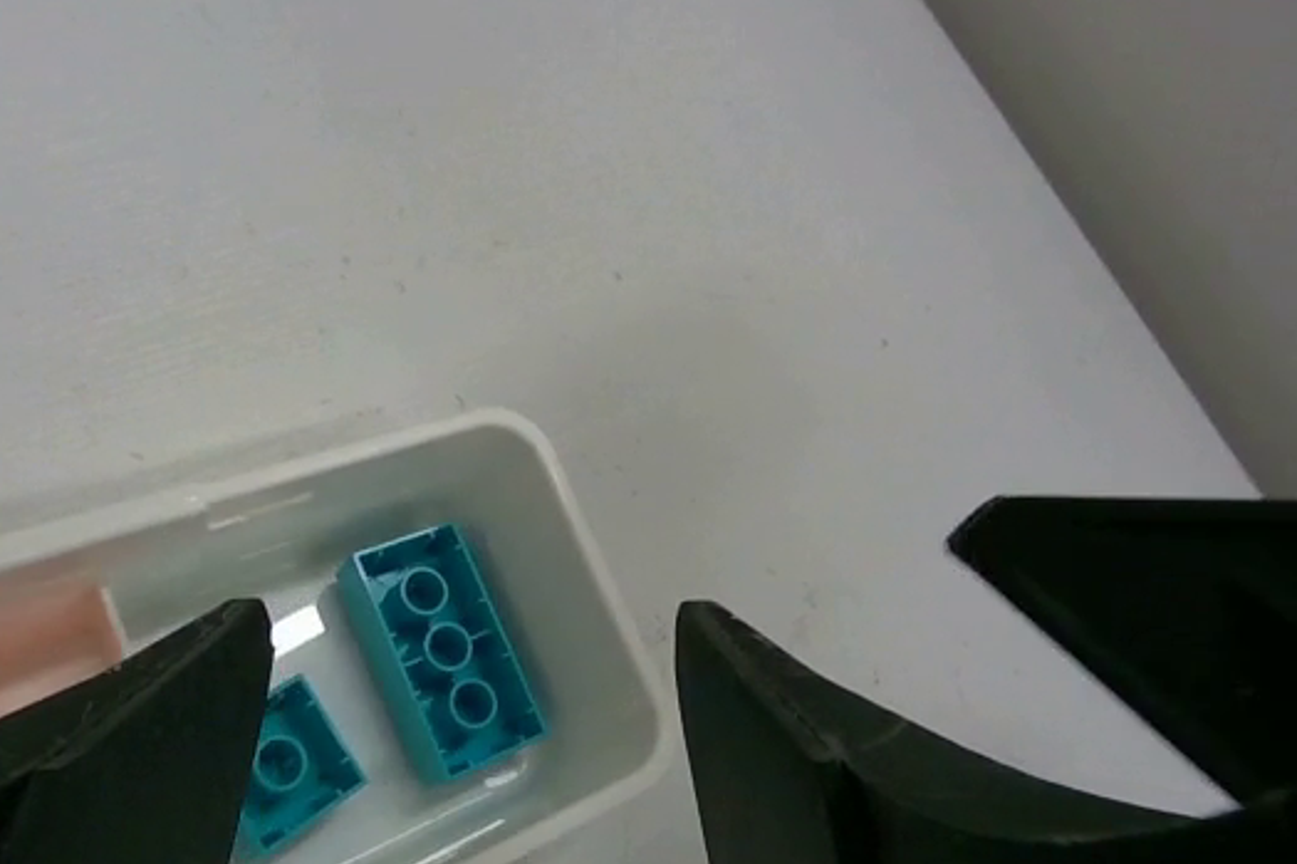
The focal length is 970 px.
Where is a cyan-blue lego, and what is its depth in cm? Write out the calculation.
Position in the image: (414, 600)
Edge pixels: (391, 541), (487, 764)
Size in pixels = sqrt((487 - 391)^2 + (764 - 541)^2) = 243 px
True size ≈ 6.4 cm
Depth = focal length * true size / size in pixels = 970 * 6.4 / 243 = 25.5 cm
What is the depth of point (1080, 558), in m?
0.148
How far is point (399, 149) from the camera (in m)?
0.336
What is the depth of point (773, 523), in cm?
34.3
